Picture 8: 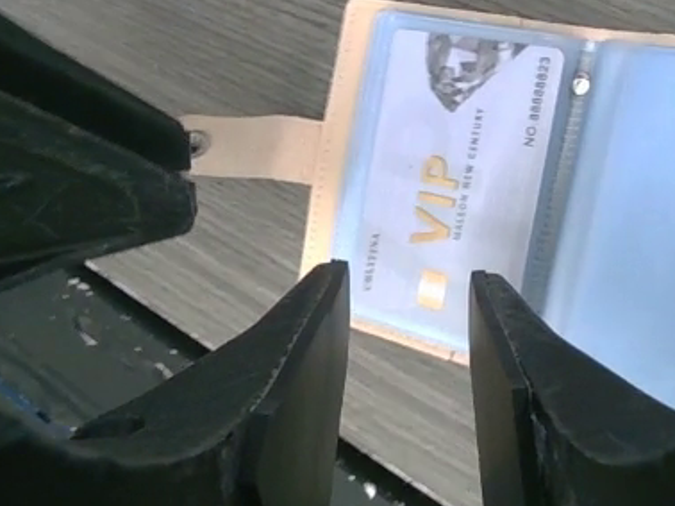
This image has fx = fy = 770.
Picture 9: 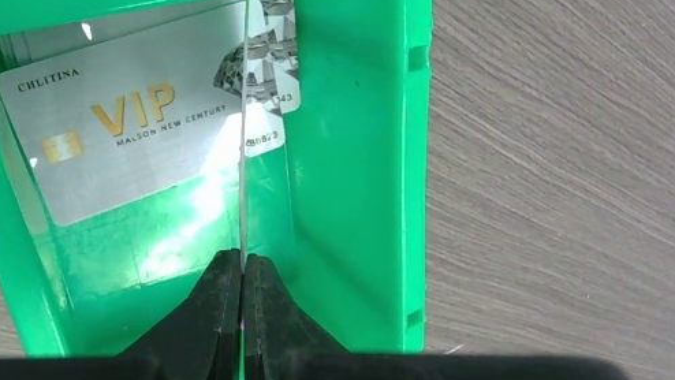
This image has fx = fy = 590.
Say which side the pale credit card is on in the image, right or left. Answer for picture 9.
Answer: Left
